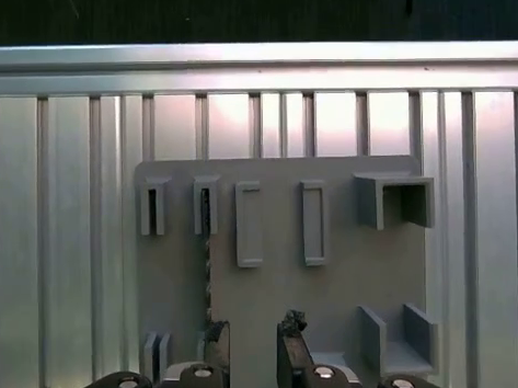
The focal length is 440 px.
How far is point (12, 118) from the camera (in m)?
0.324
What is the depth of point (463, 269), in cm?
32.2
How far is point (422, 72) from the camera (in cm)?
32.5
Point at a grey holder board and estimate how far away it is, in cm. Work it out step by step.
Location: (323, 265)
Endpoints: (139, 286), (424, 279)
Size in the image = sqrt((424 - 139)^2 + (286 - 279)^2) = 285 px
Physical size: about 20.8 cm
Depth = focal length * physical size / size in the image = 440 * 20.8 / 285 = 32.1 cm
